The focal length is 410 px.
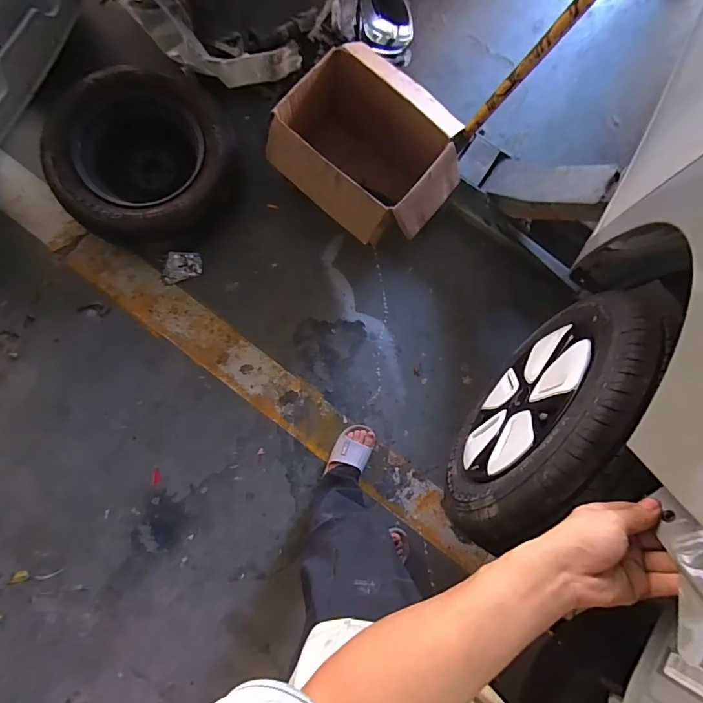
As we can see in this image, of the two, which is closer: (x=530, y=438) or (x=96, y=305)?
(x=530, y=438)

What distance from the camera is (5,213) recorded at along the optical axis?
3.808 feet

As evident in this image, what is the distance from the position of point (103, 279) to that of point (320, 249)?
64.0 cm

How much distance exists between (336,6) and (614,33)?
3.713 ft

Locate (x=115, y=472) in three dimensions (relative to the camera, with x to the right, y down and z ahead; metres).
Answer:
(-0.658, 0.338, 1.136)

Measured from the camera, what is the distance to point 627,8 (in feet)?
4.989

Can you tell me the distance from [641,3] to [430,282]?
139.0 centimetres

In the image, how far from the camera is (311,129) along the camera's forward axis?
120.1cm

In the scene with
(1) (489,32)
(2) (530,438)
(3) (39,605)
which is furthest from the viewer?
(1) (489,32)

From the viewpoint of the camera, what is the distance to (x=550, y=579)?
0.340 m

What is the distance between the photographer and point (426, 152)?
114.3 centimetres

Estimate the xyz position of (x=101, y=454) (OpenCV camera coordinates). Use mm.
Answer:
(-694, 286, 1132)

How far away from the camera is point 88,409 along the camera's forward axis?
3.731 feet

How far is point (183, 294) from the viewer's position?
1.217 metres

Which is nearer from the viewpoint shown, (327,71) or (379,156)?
(327,71)

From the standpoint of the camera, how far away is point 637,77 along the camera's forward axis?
59.21 inches

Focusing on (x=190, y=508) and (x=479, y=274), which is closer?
(x=190, y=508)

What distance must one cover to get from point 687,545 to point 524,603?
0.146 m

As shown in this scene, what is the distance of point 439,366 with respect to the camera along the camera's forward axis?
1274mm

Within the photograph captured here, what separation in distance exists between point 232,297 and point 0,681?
116.3cm

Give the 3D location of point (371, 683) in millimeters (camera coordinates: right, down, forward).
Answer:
(15, 242, 297)

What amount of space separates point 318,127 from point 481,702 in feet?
4.279

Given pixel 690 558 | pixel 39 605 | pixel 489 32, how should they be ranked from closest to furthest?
1. pixel 690 558
2. pixel 39 605
3. pixel 489 32
